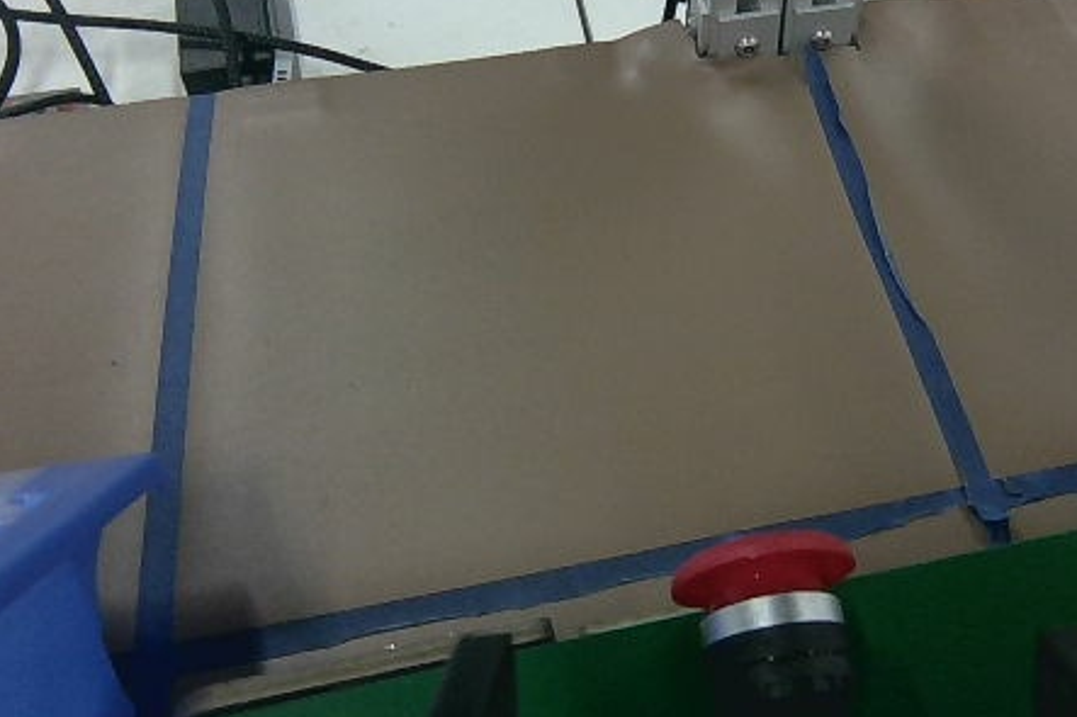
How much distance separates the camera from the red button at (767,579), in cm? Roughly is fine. 24 centimetres
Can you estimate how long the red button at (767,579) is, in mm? 42 millimetres
